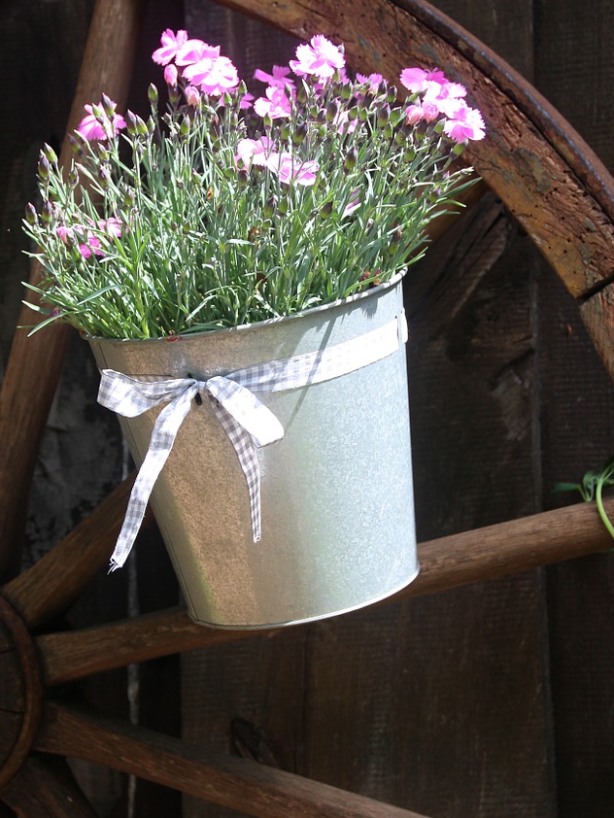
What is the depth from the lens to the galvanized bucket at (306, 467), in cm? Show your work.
Edge pixels: (247, 325), (306, 623)
Physical span parallel to the image plane: about 15.8 cm
Apparent span = sqrt((306 - 247)^2 + (623 - 325)^2) = 304 px
Focal length: about 3410 px
Depth = focal length * physical span / apparent span = 3410 * 15.8 / 304 = 177.2 cm
